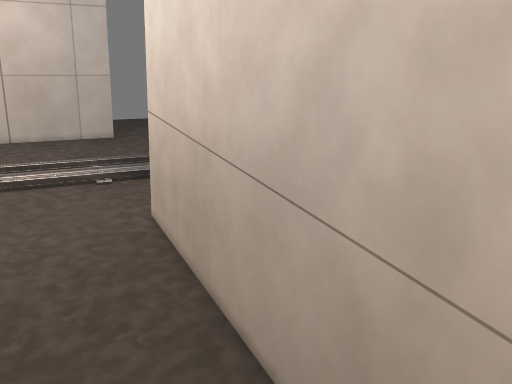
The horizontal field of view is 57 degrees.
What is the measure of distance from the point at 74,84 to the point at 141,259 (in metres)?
1.597

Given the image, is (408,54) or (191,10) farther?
(191,10)

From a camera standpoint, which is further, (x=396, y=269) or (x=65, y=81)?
(x=65, y=81)

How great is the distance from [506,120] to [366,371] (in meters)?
0.354

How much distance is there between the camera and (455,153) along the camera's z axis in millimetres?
429

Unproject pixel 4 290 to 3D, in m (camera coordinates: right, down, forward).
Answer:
(-0.587, 0.230, 1.101)

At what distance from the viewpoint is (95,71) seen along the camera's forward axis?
8.347 ft

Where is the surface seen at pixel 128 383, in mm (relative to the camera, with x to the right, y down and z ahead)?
(-223, 335, 826)

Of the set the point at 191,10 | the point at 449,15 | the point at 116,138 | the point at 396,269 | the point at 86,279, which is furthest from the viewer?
the point at 116,138

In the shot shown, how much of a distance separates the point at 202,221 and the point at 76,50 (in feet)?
5.870

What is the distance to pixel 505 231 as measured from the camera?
0.391 metres

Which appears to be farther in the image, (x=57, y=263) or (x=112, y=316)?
(x=57, y=263)

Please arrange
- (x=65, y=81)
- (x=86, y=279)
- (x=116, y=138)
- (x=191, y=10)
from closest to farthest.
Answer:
(x=191, y=10), (x=86, y=279), (x=65, y=81), (x=116, y=138)

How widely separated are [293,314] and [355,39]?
0.424 meters

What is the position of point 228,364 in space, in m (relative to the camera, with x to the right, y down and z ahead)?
(-0.051, 0.323, 0.883)

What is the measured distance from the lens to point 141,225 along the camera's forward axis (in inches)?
58.96

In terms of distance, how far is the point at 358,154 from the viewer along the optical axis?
0.555 m

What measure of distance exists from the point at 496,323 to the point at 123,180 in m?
1.706

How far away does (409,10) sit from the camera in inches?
18.11

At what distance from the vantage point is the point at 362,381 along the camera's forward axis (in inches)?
23.47

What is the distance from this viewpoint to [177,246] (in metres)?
1.325

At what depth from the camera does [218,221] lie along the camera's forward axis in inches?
39.57

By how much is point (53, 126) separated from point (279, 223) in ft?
7.036
